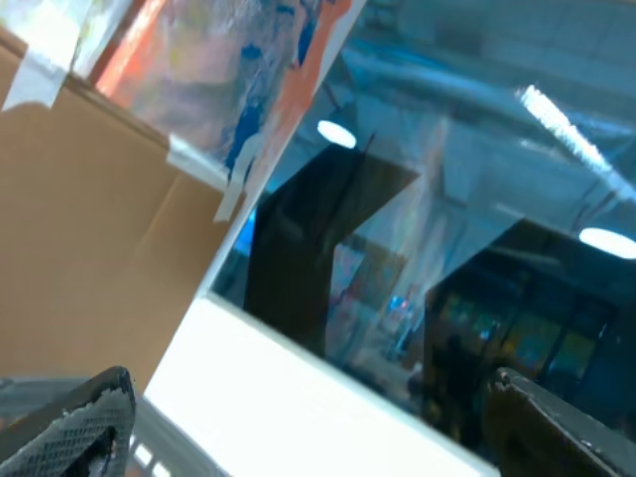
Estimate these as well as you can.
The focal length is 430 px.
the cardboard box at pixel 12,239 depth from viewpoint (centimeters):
52
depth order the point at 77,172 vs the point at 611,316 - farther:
point at 611,316
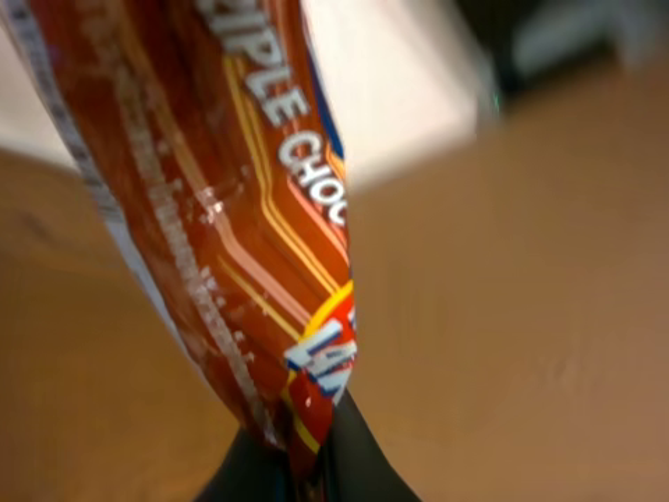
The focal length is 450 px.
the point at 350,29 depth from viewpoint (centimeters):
42
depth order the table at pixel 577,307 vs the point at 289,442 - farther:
table at pixel 577,307
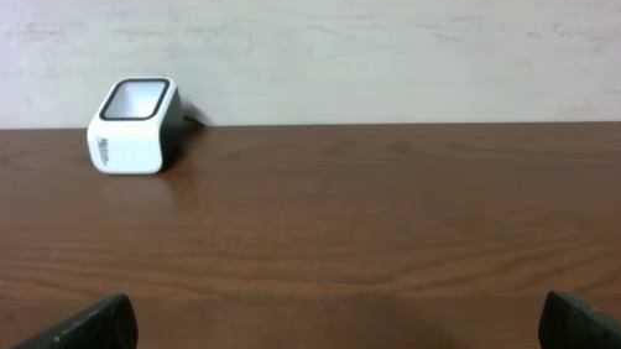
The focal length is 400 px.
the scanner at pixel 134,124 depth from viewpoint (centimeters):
48
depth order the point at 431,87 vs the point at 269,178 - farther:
point at 431,87
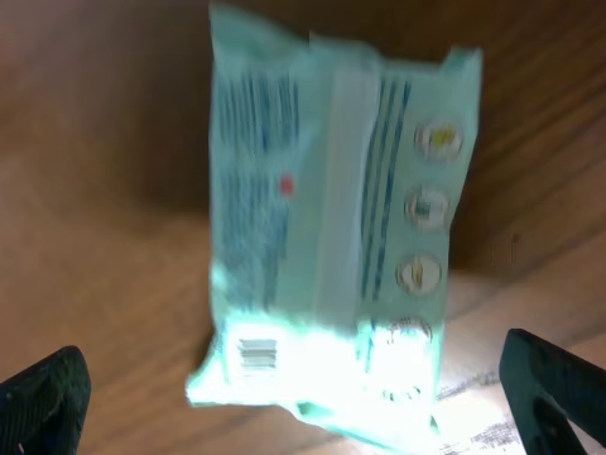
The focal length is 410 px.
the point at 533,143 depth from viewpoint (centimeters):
13
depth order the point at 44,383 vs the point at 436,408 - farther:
point at 436,408
